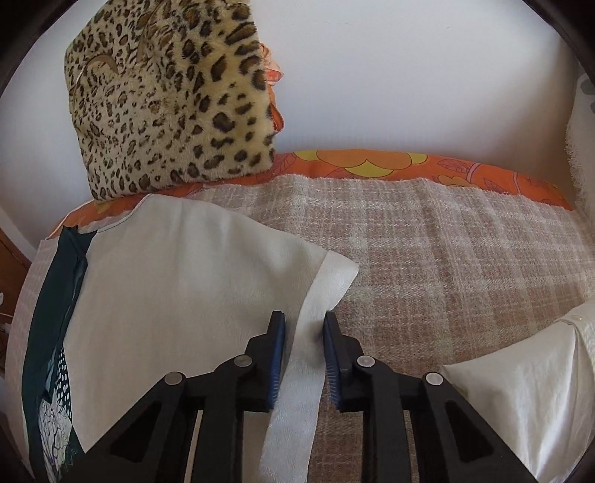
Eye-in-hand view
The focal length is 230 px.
the leopard-print cushion near 171,100 depth (from camera): 18.7 centimeters
depth to the woven blanket near 446,260: 13.6 centimeters
direct distance the woven blanket near 446,260–pixel 197,399: 16.2 centimeters
pixel 355,64 or pixel 113,310 in front: Pixel 113,310
measured depth of pixel 197,399: 6.0 centimeters
pixel 126,377 distance to camera: 11.3 centimeters
pixel 286,370 depth from viewpoint: 9.9 centimeters
